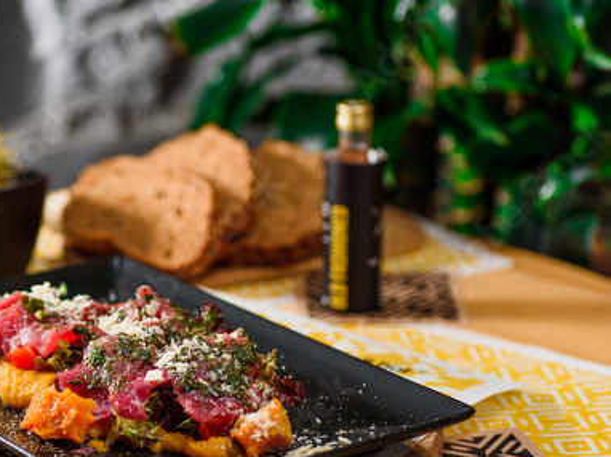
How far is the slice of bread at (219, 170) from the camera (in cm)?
159.4
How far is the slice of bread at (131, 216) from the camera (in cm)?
156.4
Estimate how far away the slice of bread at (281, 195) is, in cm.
159.0
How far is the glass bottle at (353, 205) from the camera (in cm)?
146.6
